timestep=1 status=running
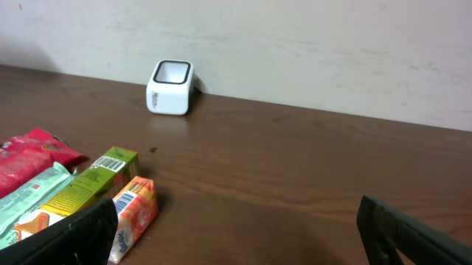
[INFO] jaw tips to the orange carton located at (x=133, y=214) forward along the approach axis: 11 centimetres.
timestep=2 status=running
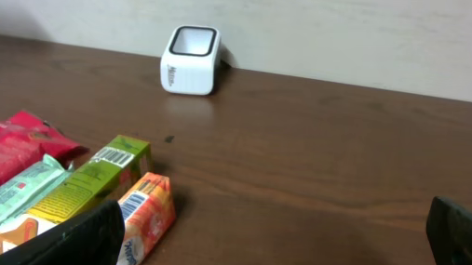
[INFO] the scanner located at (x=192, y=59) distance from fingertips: 43 centimetres.
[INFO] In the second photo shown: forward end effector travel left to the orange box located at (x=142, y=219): 11 centimetres.
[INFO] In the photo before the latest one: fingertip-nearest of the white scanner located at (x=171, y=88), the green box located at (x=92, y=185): The green box.
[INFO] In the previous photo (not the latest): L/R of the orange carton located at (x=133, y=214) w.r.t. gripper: Left.
